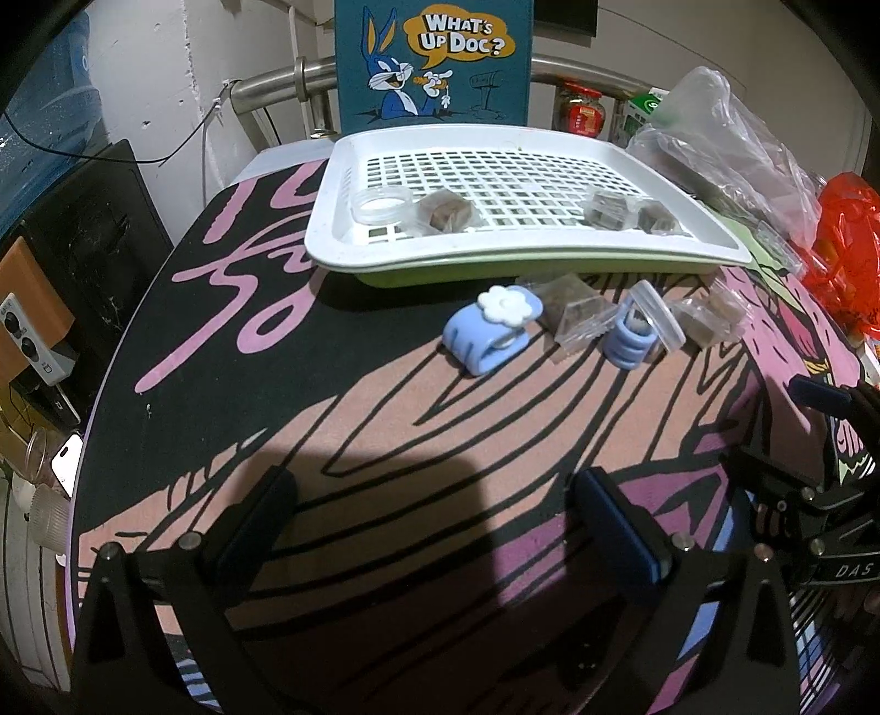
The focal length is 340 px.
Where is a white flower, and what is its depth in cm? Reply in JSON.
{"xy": [505, 306], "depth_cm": 13.1}
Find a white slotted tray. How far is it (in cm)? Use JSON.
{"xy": [527, 180], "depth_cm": 24.9}
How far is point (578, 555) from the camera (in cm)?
9.6
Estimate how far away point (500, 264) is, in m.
0.155
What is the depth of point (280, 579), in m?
0.090
